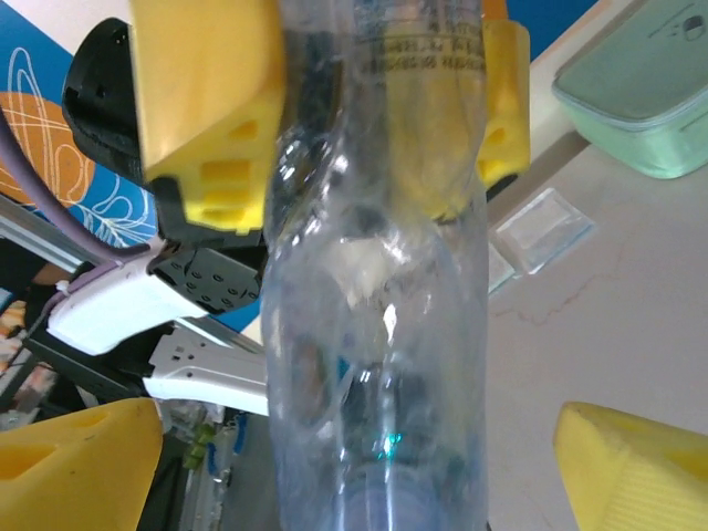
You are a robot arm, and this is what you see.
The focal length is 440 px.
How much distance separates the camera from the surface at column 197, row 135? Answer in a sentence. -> From where the picture was taken, the surface at column 197, row 135 is about 7.3 centimeters away.
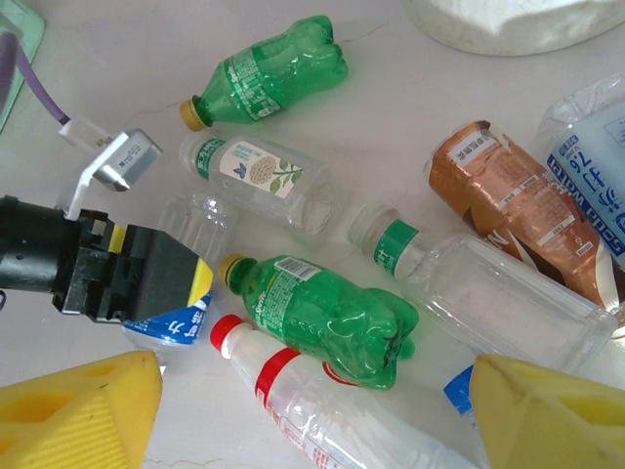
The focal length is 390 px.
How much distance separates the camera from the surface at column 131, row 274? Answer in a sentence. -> From where the picture was taken, the surface at column 131, row 274 is about 23.3 centimeters away.
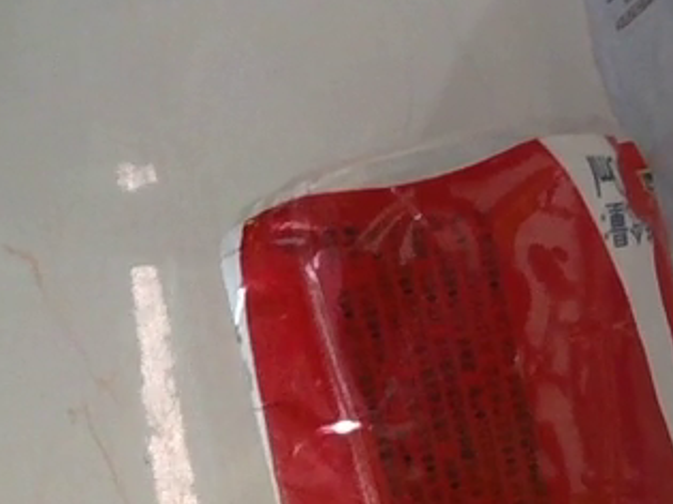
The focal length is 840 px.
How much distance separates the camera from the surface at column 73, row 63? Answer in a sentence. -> From where the picture was taken, the surface at column 73, row 63 is about 17.0 centimeters away.
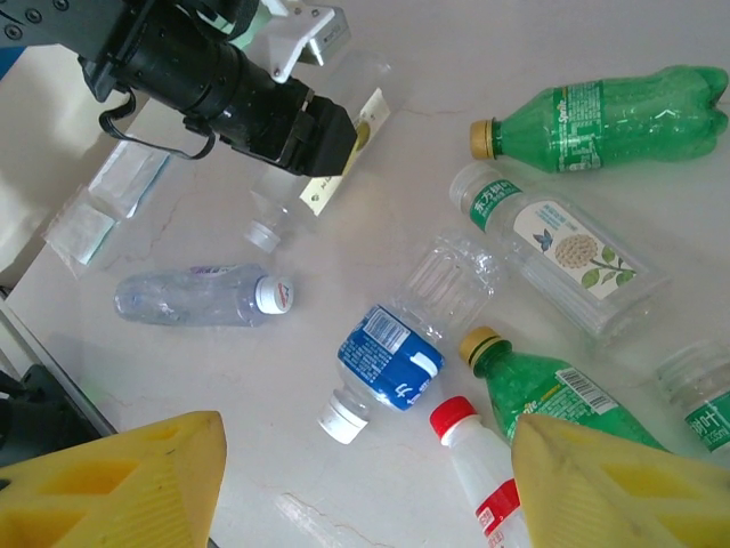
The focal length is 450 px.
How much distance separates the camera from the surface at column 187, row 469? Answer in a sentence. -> From where the picture was taken, the surface at column 187, row 469 is about 7.7 centimeters away.
